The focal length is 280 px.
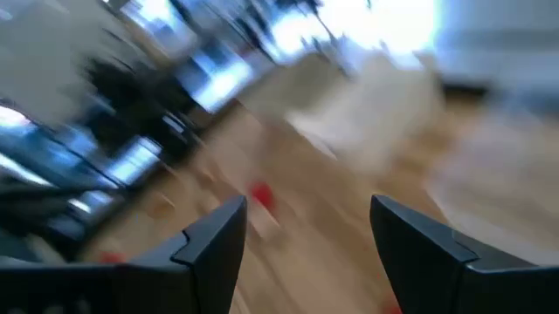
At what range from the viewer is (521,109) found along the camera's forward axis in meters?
0.349

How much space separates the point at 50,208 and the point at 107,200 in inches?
5.09

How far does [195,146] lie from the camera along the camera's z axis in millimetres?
773

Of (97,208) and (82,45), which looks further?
(82,45)

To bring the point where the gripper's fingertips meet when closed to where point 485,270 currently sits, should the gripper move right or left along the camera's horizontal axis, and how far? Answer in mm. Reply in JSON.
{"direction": "right", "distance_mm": 28}

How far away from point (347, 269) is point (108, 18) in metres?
1.272

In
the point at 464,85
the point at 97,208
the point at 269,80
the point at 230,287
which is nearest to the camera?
the point at 230,287

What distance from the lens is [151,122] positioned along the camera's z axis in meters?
0.715

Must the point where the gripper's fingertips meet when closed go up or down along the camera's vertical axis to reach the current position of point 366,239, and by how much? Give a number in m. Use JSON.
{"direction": "down", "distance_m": 0.080}

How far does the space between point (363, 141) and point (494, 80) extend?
0.220 meters

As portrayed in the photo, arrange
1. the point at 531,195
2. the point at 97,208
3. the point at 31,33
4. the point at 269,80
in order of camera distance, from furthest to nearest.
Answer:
1. the point at 31,33
2. the point at 97,208
3. the point at 269,80
4. the point at 531,195

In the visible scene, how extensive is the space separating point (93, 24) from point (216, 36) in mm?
466

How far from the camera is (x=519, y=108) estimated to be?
0.348 metres

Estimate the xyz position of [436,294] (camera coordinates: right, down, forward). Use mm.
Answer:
(37, 33, 68)

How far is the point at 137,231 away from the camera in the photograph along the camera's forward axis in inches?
25.03

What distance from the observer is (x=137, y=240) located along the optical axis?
24.01 inches

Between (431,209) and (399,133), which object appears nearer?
(431,209)

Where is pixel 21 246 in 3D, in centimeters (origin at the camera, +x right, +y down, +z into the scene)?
(-62.5, 20.9, 66.5)

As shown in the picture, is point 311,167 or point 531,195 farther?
point 311,167

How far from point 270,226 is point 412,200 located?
198 millimetres

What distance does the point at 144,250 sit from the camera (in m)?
0.569

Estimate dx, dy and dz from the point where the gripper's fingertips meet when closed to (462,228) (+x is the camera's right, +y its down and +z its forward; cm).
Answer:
(17.5, 5.6, 18.5)

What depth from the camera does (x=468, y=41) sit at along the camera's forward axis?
0.487 metres

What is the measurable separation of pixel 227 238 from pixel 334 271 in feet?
0.952

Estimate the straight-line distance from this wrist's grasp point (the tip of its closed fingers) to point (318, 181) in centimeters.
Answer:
34.5

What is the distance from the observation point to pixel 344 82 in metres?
0.573

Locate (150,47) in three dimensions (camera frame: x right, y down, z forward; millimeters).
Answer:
(-529, -435, 1105)
